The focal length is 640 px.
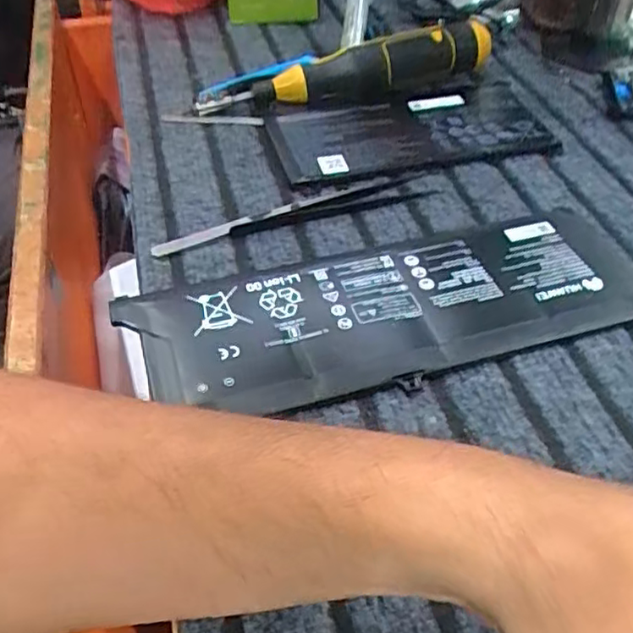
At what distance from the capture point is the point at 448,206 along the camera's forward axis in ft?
1.28

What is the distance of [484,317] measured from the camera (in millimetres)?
320

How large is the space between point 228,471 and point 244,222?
0.21 m

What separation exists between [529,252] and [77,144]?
0.43m

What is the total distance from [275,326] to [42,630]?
0.519 ft

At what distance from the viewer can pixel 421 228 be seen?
0.38 metres

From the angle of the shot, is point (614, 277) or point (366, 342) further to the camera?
point (614, 277)

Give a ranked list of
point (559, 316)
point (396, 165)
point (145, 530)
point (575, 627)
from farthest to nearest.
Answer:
point (396, 165)
point (559, 316)
point (145, 530)
point (575, 627)

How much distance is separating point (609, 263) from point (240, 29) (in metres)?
0.37

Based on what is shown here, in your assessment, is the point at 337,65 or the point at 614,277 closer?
the point at 614,277

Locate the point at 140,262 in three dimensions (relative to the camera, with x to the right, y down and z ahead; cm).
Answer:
(-9.8, -3.0, 35.6)

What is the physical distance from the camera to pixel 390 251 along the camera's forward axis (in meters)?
0.35

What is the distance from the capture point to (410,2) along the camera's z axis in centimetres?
56.9

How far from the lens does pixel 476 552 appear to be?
15.8cm

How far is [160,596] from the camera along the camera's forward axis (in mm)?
183

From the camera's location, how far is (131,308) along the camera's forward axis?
32.0cm

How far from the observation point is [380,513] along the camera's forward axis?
0.544 feet

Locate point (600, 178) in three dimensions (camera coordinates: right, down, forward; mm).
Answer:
(180, -87, 408)

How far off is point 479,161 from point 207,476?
0.31m

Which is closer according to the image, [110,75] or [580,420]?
[580,420]

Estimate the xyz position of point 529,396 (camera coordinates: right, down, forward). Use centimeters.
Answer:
(9.7, 3.6, 29.3)

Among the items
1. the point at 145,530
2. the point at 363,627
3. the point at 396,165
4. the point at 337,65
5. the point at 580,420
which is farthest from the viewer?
the point at 337,65

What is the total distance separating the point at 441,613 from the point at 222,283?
0.610ft
